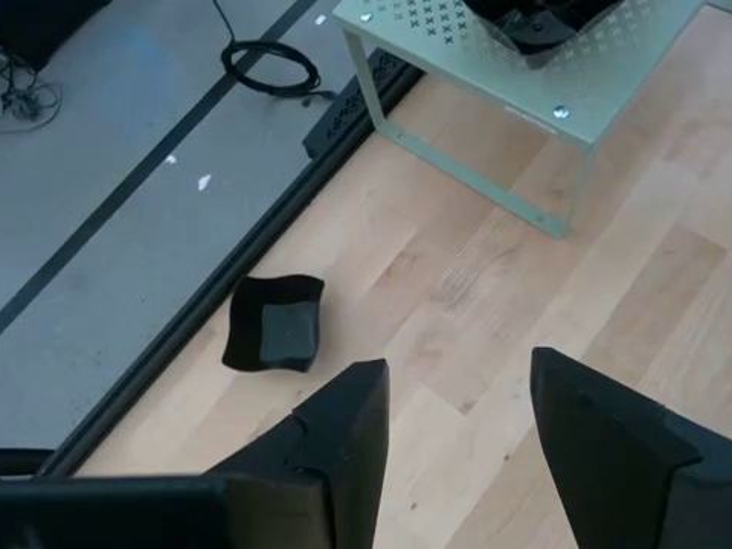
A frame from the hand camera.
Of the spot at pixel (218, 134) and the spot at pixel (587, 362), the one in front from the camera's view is the spot at pixel (587, 362).
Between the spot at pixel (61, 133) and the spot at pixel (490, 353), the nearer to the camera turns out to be the spot at pixel (490, 353).
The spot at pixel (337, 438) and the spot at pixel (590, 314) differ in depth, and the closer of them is the spot at pixel (337, 438).
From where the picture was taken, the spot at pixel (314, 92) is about 1680 millimetres away.
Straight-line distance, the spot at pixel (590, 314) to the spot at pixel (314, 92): 1472 millimetres.
